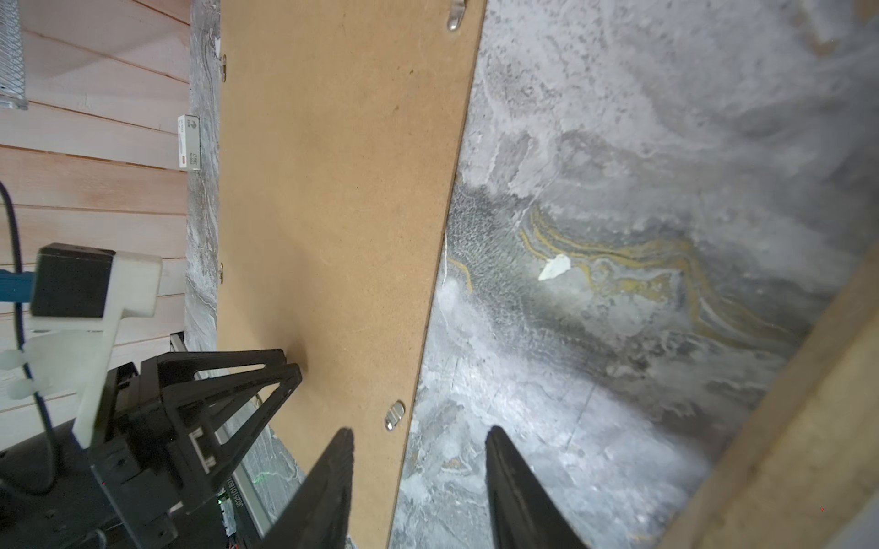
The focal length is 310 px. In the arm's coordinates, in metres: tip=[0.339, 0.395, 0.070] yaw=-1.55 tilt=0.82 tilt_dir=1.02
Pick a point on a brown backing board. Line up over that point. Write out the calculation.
Brown backing board: pixel (346, 88)
Going straight down, the gripper lands at: (496, 386)
Error right in the picture ≈ -0.097 m
Error up in the picture ≈ 0.147 m
Picture right, in the arm's axes = (cos(yaw), sin(yaw)) = (cos(-1.55), sin(-1.55)) = (0.021, -1.000)
Picture up, in the arm's axes = (-sin(yaw), cos(yaw)) = (1.000, 0.021)
Move = error right * picture right + error up * picture up = -0.097 * (0.021, -1.000) + 0.147 * (1.000, 0.021) = (0.145, 0.100) m
Target = tip + move = (0.339, 0.395) + (0.145, 0.100) = (0.484, 0.495) m
Length of the move = sqrt(0.145^2 + 0.100^2) = 0.176 m
Lined up before moving (within 0.02 m)? 0.176 >= 0.02, so no
